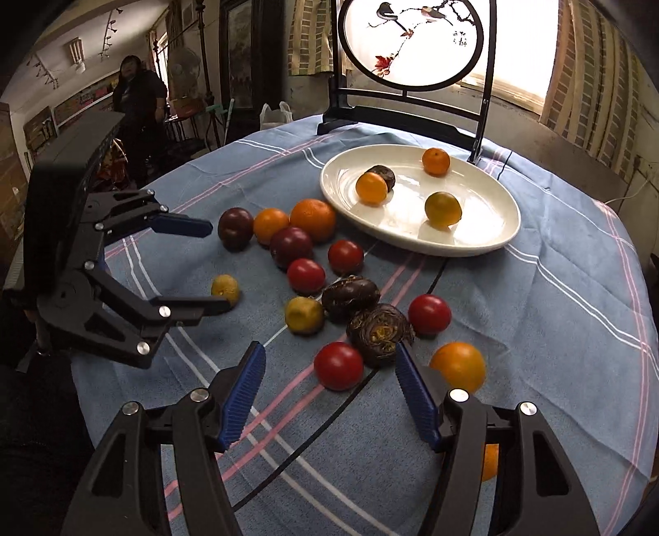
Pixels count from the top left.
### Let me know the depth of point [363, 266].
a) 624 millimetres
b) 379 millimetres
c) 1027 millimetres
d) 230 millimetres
d

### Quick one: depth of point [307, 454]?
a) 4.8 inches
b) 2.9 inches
a

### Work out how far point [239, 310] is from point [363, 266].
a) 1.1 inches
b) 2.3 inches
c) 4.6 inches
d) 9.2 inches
c

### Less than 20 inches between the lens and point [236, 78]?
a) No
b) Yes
a

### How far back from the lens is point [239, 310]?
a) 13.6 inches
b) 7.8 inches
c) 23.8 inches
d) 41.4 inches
b

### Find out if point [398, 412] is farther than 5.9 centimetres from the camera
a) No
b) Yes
b

